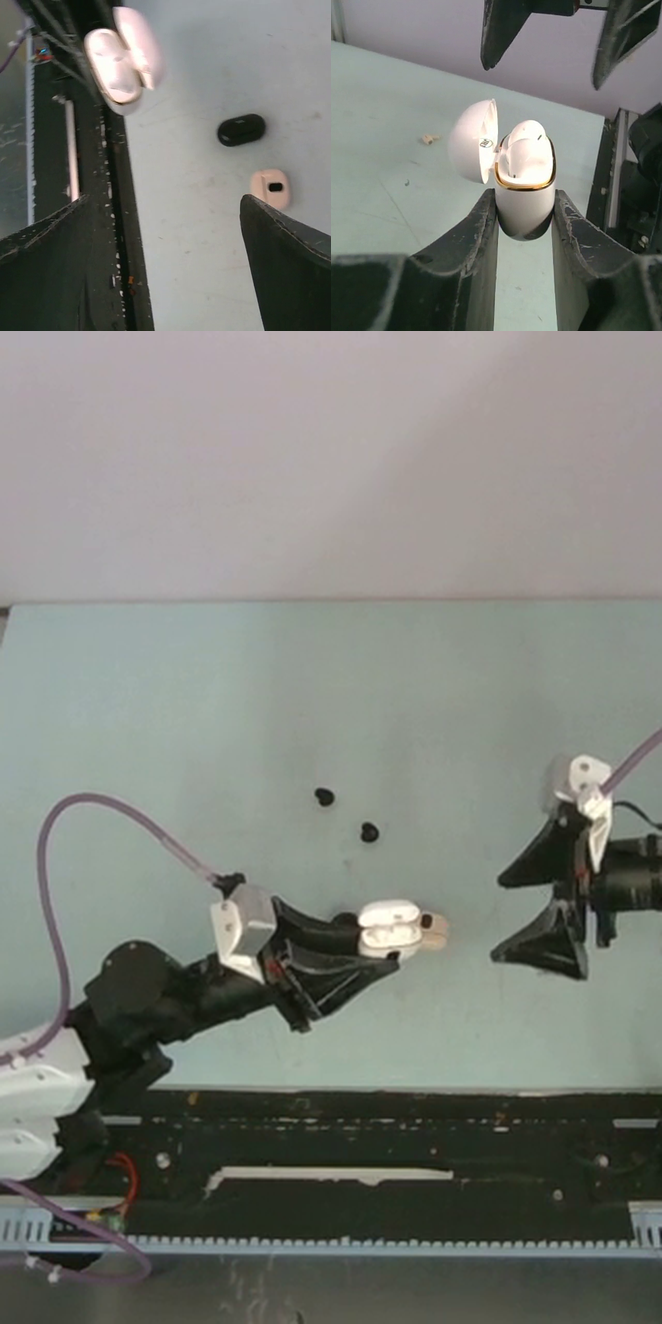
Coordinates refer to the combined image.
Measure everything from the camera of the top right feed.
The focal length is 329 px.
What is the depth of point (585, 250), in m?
0.080
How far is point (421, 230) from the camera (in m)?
0.398
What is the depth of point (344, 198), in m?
0.415
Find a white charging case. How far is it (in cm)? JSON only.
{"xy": [522, 195], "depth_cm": 11.1}
